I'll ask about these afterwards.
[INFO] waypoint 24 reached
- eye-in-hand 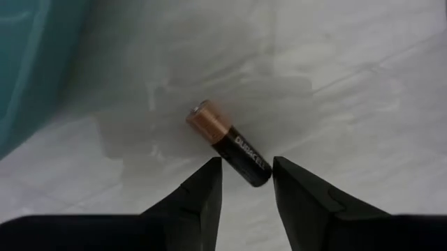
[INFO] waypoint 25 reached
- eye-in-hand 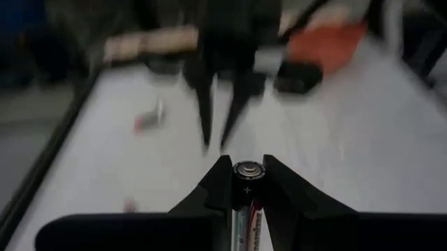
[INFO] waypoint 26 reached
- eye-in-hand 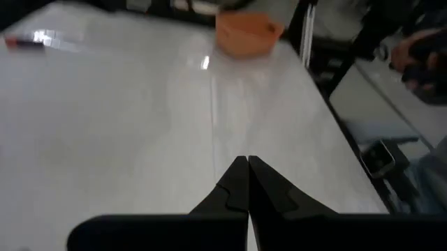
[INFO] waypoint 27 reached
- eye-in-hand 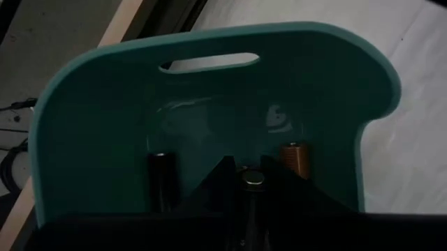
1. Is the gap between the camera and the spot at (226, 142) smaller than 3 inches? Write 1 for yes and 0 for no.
0
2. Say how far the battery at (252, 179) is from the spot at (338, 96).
Looks like 1.7 inches.
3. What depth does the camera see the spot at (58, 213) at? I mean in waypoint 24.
I'd say 4.6 inches.
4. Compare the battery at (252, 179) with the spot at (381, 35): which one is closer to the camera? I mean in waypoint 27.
The battery at (252, 179) sits closer.
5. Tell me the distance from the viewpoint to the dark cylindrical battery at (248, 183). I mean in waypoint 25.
Roughly 3.3 inches.
